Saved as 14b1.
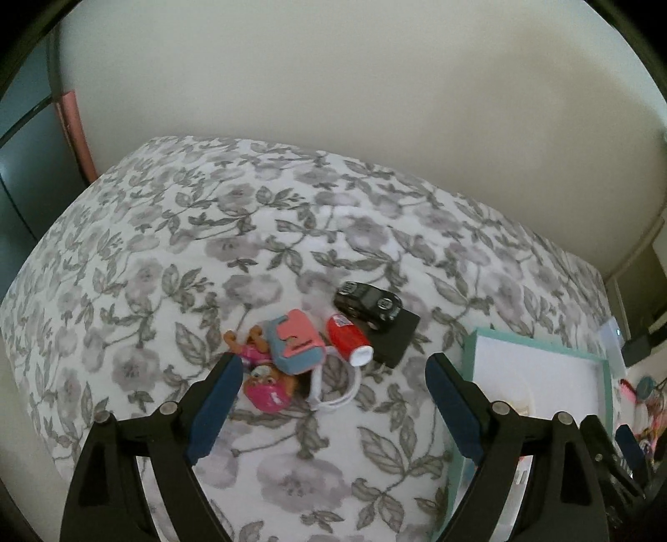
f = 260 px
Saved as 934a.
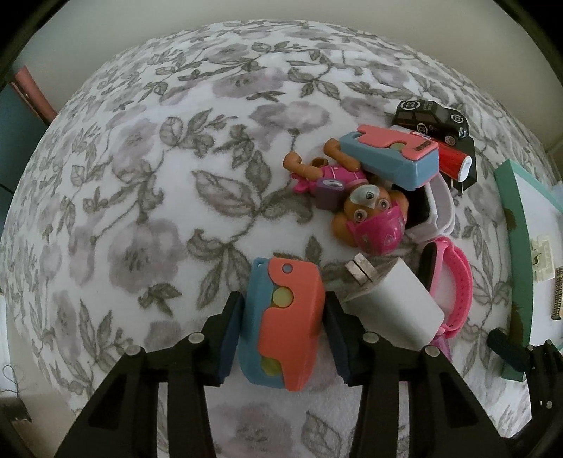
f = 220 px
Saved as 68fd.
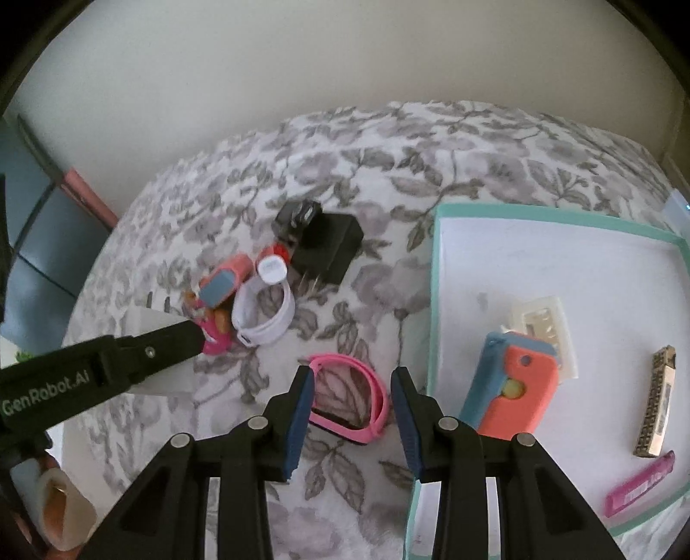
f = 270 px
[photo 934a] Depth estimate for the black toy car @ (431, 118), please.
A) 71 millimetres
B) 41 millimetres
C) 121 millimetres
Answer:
C
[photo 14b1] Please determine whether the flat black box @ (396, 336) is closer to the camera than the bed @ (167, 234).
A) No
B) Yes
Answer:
B
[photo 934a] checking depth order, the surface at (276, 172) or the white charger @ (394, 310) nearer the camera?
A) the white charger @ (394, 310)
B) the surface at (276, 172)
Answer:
A
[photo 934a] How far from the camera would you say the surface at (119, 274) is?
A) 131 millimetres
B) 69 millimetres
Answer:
A
